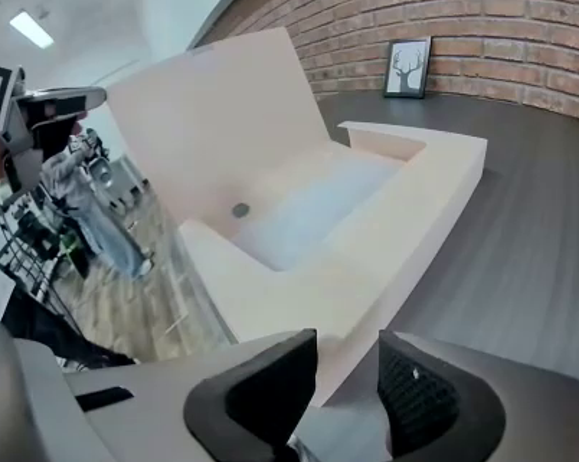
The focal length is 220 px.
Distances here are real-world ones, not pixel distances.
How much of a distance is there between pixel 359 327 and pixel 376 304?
0.018 m

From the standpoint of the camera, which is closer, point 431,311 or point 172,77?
point 431,311

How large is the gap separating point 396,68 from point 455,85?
0.197 meters

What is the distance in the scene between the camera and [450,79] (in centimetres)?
44.9

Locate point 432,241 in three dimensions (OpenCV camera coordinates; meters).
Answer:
(0.111, 0.008, 0.145)

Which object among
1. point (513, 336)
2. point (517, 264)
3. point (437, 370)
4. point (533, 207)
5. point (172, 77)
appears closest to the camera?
point (437, 370)

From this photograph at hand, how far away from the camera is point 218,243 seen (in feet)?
0.656

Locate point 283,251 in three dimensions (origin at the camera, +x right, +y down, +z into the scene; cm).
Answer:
(-0.8, 2.3, 25.3)

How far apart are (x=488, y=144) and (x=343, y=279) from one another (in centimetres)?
36.7

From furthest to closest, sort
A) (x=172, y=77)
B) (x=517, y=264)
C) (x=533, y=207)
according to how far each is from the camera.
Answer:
(x=172, y=77) → (x=533, y=207) → (x=517, y=264)

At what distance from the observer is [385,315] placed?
5.44 inches

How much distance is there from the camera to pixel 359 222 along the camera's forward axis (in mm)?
156

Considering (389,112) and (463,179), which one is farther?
(389,112)

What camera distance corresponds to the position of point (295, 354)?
9.0cm

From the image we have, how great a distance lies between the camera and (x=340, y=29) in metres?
0.636

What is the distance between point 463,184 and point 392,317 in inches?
5.39

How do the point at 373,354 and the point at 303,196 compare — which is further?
the point at 303,196

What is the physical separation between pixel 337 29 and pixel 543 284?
99.8 centimetres

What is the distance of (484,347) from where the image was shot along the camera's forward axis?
101 millimetres

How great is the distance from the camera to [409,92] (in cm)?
52.5

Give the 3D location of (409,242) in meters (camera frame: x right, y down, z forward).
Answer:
(0.078, 0.008, 0.127)

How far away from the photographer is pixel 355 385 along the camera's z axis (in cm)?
12.8

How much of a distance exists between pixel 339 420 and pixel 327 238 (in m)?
0.128
